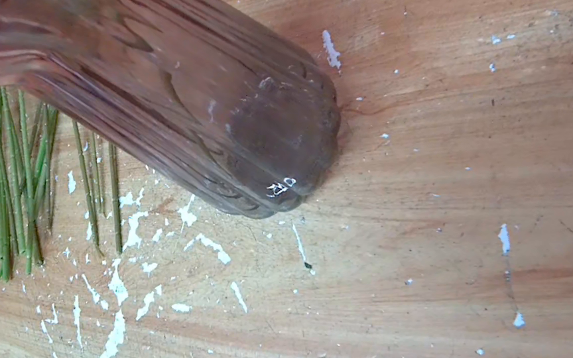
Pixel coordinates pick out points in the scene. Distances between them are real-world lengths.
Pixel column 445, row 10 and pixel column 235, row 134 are 14.6 cm apart.
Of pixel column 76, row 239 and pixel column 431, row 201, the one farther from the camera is pixel column 76, row 239.
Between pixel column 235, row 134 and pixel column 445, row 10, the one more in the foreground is pixel column 235, row 134.
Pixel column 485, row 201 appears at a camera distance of 23.6 cm.
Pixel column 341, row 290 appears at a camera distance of 25.9 cm.
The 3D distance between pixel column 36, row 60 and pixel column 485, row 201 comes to 20.9 cm.
